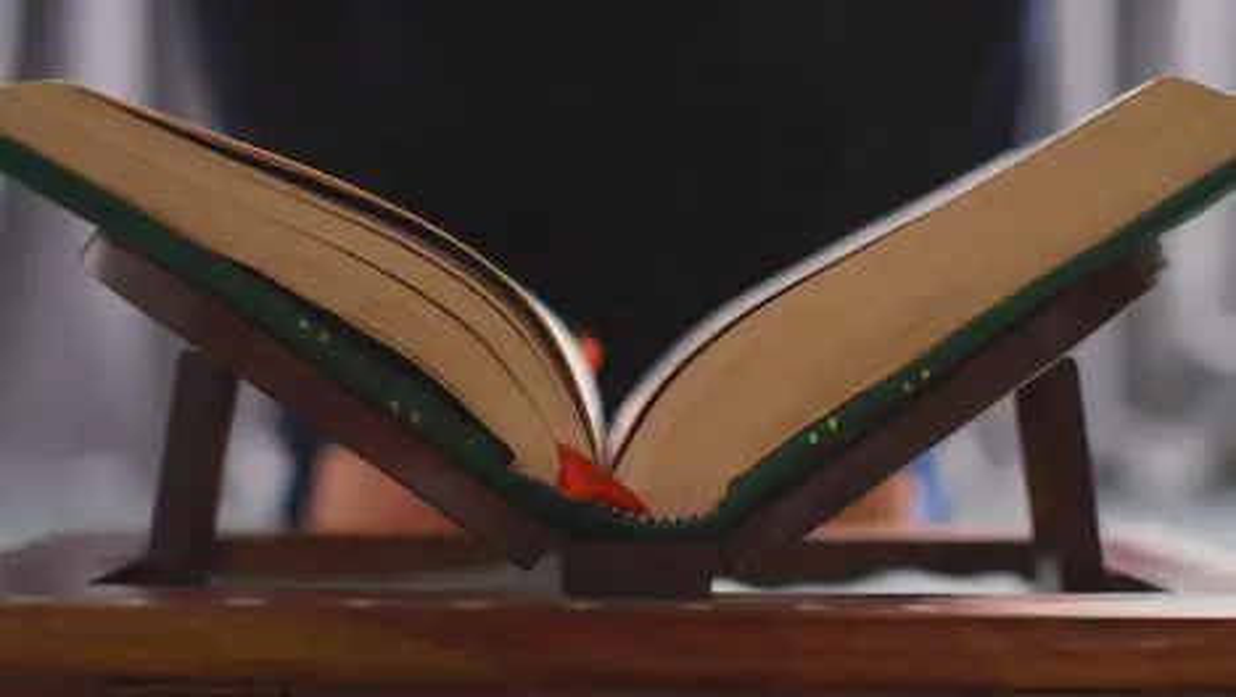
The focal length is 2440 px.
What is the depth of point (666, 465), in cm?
56.7
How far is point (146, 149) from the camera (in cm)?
55.5
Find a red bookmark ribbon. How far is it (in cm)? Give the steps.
Location: (592, 481)
Edges: (558, 460), (645, 510)
Size in pixels = sqrt((645 - 558)^2 + (510 - 460)^2) = 100 px
Actual size: about 2.3 cm
Depth = focal length * actual size / size in pixels = 2440 * 2.3 / 100 = 56.1 cm
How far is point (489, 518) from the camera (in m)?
0.568
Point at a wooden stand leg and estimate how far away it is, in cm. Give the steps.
Location: (1060, 479)
Edges: (1047, 370), (1073, 590)
Size in pixels = sqrt((1073 - 1047)^2 + (590 - 370)^2) = 222 px
Actual size: about 6.0 cm
Depth = focal length * actual size / size in pixels = 2440 * 6.0 / 222 = 65.9 cm
